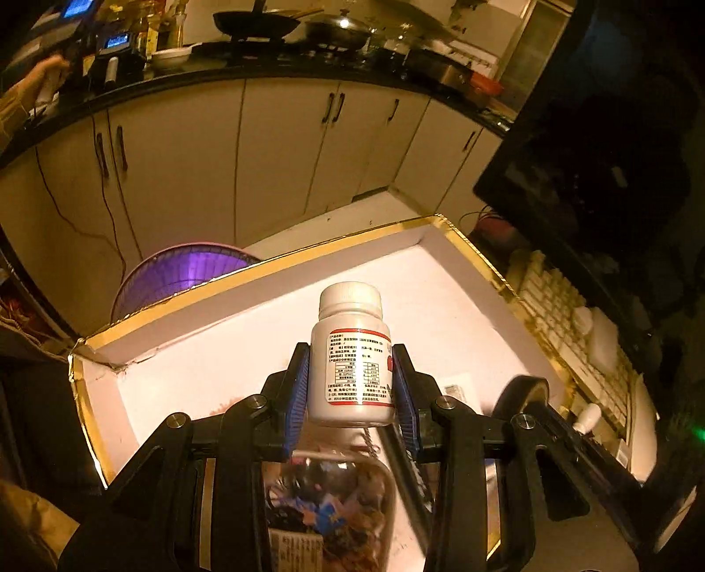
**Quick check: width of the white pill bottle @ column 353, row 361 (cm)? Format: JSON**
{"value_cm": 3.2}

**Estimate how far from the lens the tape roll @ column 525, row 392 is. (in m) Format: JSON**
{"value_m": 0.133}

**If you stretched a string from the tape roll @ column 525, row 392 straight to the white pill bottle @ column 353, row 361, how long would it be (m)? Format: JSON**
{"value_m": 0.117}

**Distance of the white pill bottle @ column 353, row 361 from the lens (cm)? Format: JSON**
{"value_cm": 9.8}

